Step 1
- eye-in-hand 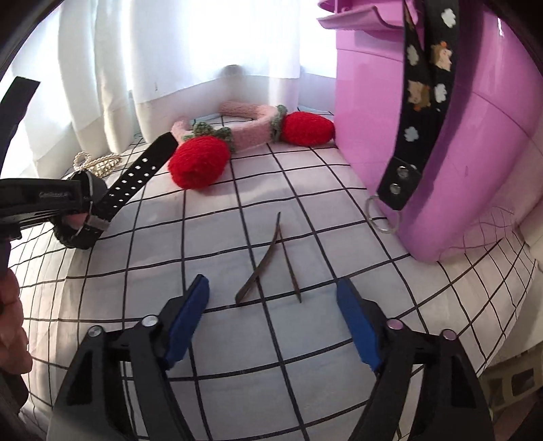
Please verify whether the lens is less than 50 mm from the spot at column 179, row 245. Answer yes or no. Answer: No
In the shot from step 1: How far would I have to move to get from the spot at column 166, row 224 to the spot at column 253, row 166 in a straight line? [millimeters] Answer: 94
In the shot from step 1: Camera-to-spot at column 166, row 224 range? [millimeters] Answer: 139
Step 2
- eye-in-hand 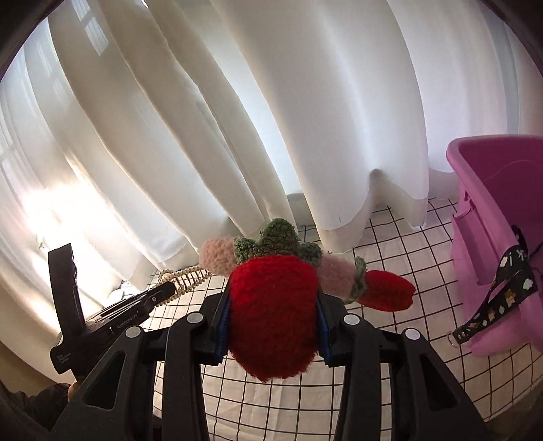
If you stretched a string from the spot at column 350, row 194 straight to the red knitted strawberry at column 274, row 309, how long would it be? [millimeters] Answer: 271
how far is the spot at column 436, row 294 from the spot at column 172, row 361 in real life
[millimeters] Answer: 277
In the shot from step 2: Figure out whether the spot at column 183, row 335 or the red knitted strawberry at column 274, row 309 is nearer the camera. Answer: spot at column 183, row 335
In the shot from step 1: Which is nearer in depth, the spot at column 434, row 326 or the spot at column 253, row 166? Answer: spot at column 434, row 326
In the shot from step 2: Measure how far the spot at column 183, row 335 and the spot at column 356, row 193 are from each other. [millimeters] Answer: 314
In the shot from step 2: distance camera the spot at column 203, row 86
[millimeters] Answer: 176
